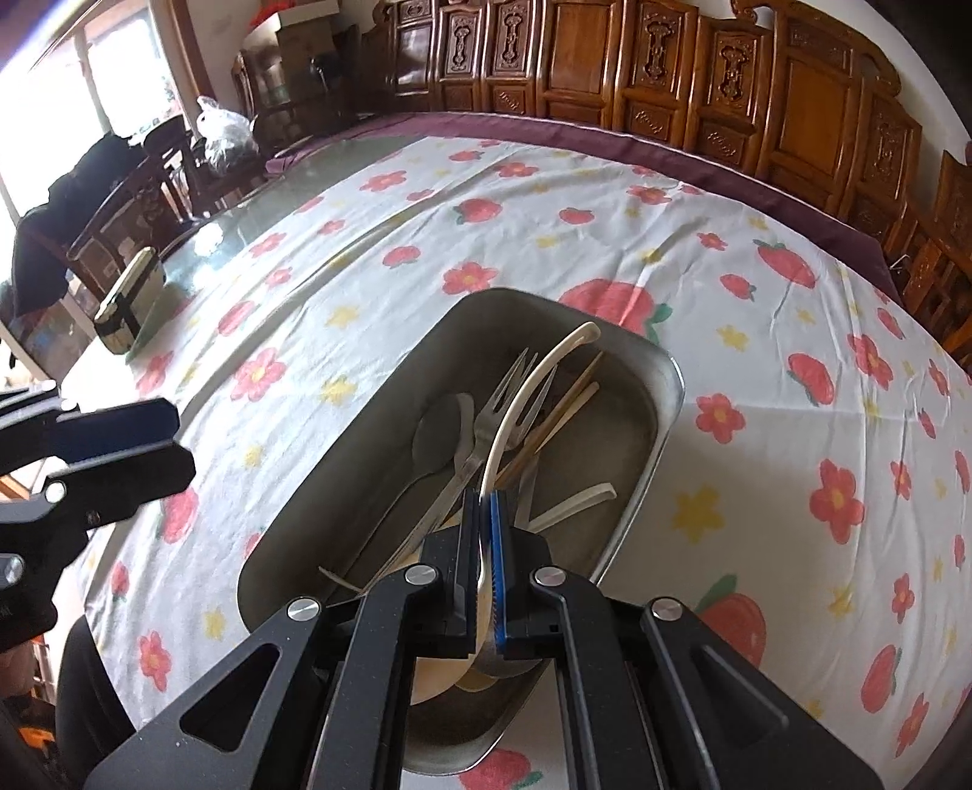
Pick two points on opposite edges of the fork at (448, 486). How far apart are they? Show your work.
Actual size ~ 12.3 cm
Opposite edges: (400, 561), (528, 365)
Size in pixels = sqrt((528 - 400)**2 + (561 - 365)**2) = 234 px
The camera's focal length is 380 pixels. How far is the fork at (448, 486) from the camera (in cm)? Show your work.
Depth = focal length * actual size / size in pixels = 380 * 12.3 / 234 = 20.0 cm
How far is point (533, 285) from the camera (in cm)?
27.3
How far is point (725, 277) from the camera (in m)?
0.266
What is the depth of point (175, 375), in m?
0.275
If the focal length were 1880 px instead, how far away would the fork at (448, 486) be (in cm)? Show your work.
Depth = focal length * actual size / size in pixels = 1880 * 12.3 / 234 = 98.8 cm
